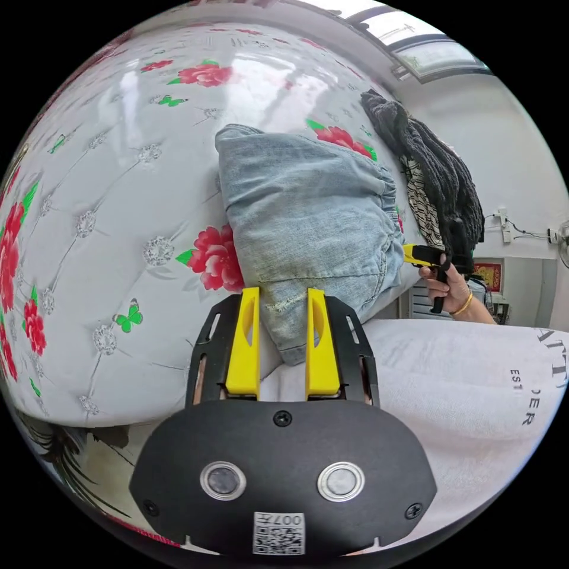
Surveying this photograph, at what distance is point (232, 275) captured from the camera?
0.547 feet

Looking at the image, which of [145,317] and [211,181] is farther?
[211,181]

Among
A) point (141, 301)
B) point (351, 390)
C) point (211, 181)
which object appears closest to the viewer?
point (351, 390)

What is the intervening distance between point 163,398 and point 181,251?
0.510 feet

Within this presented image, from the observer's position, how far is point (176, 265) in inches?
5.46

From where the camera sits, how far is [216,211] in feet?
0.516

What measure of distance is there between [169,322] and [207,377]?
0.345ft

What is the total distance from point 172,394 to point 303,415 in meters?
0.166

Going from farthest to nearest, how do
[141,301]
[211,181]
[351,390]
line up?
1. [211,181]
2. [141,301]
3. [351,390]

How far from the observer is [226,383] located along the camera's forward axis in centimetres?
6.2

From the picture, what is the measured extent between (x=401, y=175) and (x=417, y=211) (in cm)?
14.3

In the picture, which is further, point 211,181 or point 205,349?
point 211,181

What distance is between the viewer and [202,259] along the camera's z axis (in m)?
0.151

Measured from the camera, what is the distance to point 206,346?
7.6cm

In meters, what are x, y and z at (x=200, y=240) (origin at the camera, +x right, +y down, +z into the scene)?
(-0.087, -0.048, 0.150)

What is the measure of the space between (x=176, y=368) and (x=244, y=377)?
0.401 feet

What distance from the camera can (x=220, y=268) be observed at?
0.161 m

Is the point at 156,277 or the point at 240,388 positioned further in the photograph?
the point at 156,277

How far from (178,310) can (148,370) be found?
71 mm

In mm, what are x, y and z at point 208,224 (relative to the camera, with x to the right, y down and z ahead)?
(-81, -66, 154)

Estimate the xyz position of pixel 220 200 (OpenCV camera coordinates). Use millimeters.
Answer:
(-73, -96, 158)

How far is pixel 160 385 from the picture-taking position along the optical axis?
0.123 m

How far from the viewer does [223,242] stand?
6.37 inches
